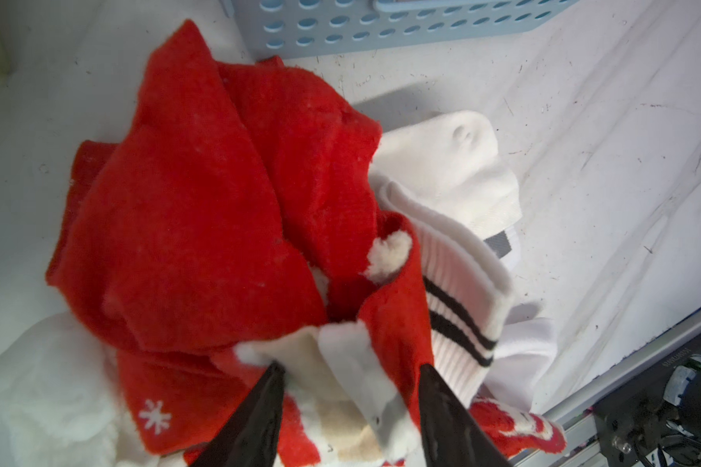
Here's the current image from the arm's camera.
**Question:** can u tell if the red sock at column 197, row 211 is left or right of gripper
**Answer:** left

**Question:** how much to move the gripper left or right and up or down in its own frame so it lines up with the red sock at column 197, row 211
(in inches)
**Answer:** left 1.9 inches / up 2.2 inches

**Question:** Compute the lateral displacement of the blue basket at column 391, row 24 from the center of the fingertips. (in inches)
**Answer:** right 0.7 inches

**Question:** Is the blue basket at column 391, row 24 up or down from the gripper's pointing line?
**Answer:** up

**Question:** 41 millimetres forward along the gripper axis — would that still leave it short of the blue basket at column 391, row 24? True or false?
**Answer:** true

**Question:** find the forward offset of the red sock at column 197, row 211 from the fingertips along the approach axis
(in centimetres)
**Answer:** about 1.1 centimetres

